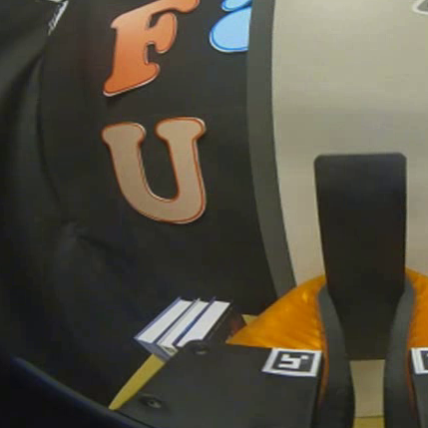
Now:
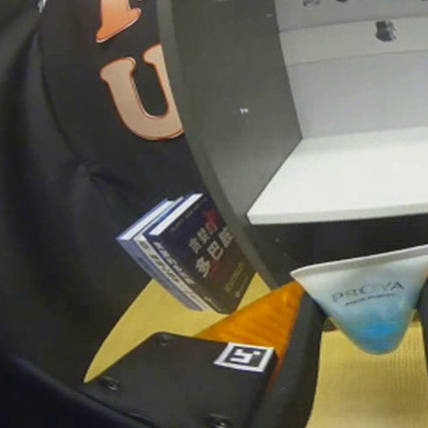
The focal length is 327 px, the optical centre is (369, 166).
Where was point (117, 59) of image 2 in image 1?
[124, 122]
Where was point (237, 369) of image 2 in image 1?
on the gripper
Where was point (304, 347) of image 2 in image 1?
on the gripper
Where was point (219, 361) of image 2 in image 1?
on the gripper
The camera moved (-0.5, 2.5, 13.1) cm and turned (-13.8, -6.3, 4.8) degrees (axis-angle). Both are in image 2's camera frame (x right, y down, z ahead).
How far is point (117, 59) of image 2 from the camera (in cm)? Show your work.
Match in image 1: (124, 122)
Lens distortion: too large to triangulate
Depth by eye ≈ 49.0 cm
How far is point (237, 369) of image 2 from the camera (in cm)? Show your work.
Match in image 1: it moves with the camera, so can't triangulate
Depth by eye ≈ 6.4 cm
